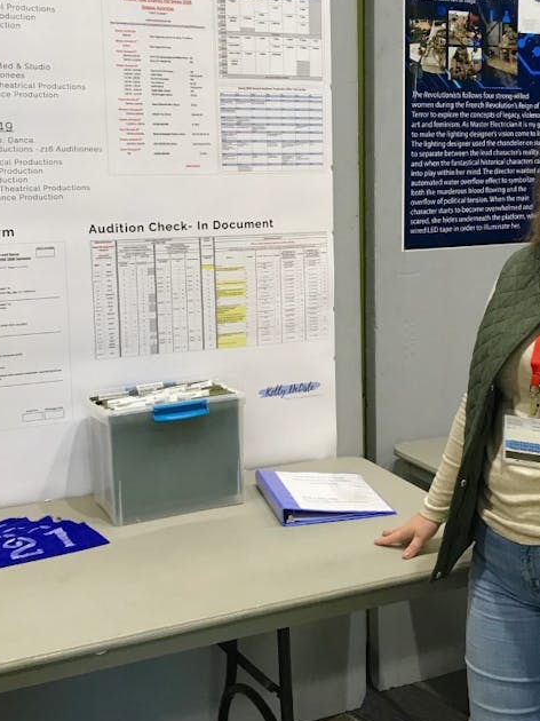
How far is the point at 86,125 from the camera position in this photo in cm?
210

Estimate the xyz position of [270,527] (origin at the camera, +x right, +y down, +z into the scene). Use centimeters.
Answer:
(0, 34, 202)

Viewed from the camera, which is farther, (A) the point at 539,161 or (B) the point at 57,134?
(A) the point at 539,161

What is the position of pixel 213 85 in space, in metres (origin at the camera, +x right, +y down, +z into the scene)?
(-0.13, -0.63, 2.20)

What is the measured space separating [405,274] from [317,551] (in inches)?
35.4

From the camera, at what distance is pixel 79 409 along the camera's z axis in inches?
86.4

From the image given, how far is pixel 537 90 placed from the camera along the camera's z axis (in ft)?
8.46

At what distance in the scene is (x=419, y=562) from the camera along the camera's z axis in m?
1.83

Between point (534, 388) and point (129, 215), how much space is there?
3.35 ft

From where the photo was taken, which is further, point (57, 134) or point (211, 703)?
point (211, 703)

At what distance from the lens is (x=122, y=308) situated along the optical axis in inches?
86.6

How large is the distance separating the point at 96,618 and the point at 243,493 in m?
0.61

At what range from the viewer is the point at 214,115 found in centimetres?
221

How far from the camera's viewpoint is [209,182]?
224 cm

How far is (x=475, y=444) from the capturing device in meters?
1.65

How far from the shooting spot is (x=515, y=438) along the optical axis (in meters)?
1.60

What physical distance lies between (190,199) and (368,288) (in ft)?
1.81

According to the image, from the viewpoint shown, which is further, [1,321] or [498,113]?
[498,113]

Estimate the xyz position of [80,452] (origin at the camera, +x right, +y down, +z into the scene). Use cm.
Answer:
(-42, 20, 220)

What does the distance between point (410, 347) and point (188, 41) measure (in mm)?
960

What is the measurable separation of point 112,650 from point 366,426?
117 cm
